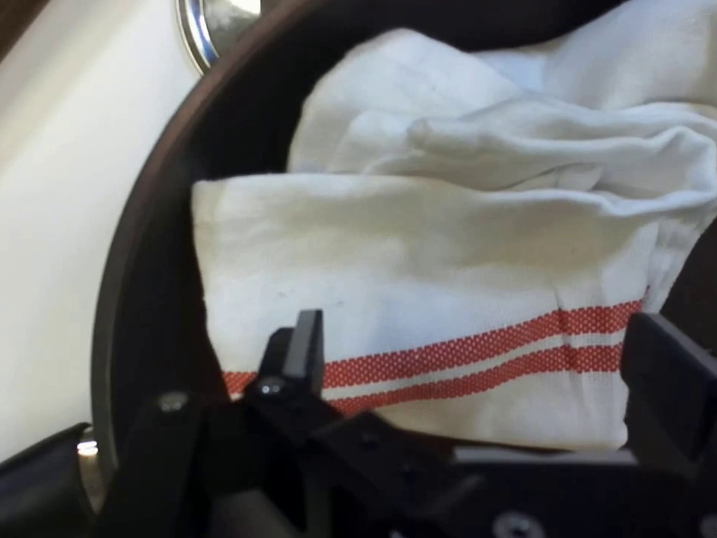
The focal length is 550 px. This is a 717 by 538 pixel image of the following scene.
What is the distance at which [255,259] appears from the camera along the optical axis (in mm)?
184

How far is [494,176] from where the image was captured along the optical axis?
0.161m

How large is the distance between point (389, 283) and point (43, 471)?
13.7 cm

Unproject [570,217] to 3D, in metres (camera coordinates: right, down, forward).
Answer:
(0.065, -0.016, 0.166)

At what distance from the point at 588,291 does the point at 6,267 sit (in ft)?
0.755

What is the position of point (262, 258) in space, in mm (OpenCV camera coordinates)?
(-32, -4, 184)

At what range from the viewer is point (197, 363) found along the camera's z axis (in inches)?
8.38

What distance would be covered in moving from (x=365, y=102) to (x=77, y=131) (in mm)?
126

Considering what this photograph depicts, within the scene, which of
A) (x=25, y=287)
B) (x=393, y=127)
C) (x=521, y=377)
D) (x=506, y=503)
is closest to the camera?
(x=506, y=503)

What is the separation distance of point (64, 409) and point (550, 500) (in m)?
0.225

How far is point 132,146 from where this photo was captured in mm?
222

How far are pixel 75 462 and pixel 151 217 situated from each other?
0.093m

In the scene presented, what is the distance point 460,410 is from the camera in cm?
18.9

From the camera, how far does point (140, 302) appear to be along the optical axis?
0.183 m

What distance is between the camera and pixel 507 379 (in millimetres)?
186

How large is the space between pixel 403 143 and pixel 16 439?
0.217 meters

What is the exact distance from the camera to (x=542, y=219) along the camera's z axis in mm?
167

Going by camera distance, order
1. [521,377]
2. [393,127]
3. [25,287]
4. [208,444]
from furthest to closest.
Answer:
[25,287], [521,377], [393,127], [208,444]

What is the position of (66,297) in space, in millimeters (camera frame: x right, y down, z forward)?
(-123, 12, 234)

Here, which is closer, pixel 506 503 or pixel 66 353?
pixel 506 503

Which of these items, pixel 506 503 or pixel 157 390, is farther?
pixel 157 390

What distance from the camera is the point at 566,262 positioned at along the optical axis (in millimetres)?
175

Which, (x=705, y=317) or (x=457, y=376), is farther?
(x=705, y=317)
